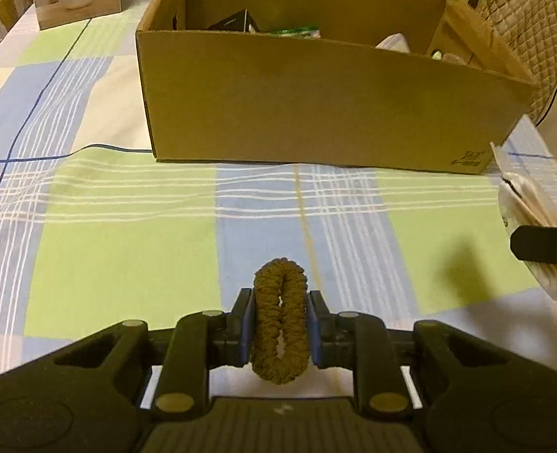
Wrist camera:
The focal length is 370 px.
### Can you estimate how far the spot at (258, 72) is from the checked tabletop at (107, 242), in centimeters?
Close to 16.8 centimeters.

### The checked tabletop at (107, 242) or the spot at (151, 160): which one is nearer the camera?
the checked tabletop at (107, 242)

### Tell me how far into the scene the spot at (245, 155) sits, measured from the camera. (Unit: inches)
Its depth is about 12.2 inches.

